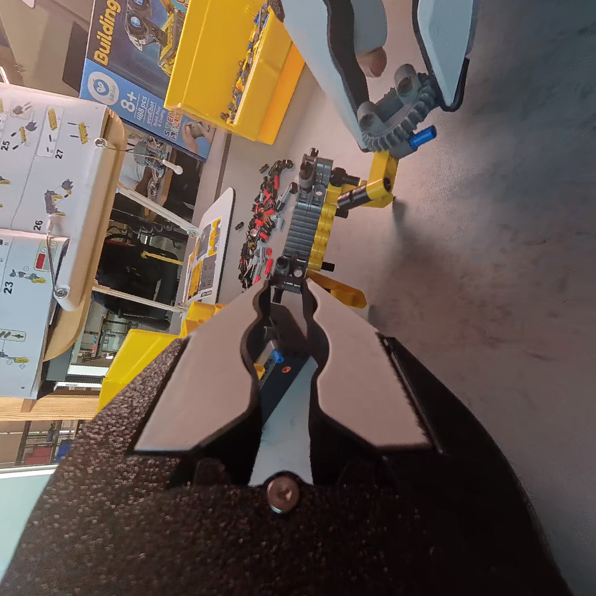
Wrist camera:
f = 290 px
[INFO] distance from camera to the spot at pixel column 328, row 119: 253 mm
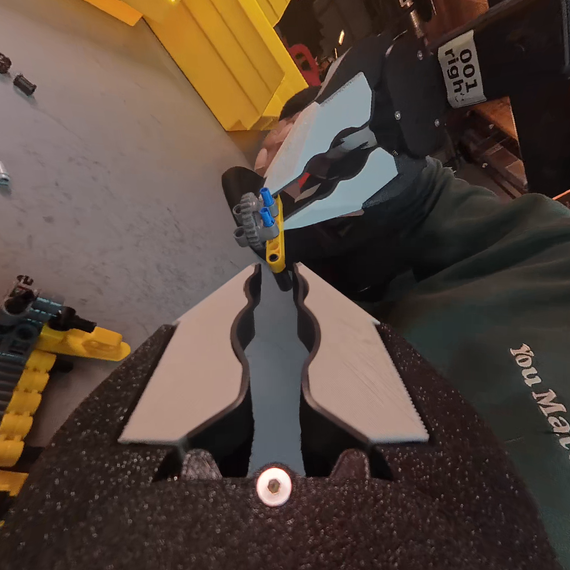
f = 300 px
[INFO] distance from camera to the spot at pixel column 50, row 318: 115 mm
